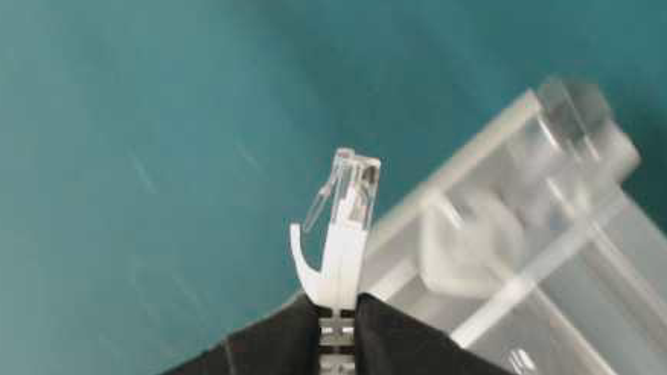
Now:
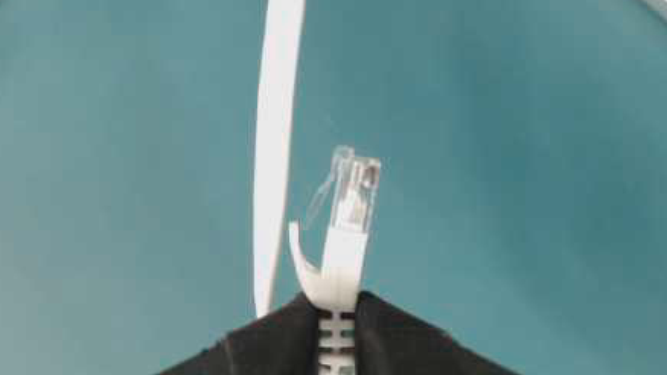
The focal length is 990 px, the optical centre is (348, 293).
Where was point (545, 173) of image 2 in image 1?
out of view
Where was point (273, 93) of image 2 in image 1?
out of view
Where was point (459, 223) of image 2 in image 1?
out of view
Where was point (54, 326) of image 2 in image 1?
out of view
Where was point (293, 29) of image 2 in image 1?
out of view
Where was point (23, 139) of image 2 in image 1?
out of view
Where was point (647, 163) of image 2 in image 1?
out of view
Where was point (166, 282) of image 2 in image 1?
out of view
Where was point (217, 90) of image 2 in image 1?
out of view
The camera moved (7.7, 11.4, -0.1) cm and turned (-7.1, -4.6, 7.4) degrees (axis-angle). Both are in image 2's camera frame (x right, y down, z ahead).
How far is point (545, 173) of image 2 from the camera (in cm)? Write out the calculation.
Same point in image 1: out of view, so can't triangulate
Depth ~ 22.7 cm
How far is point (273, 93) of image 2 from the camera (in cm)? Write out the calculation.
Same point in image 1: out of view, so can't triangulate
Depth ~ 23.5 cm
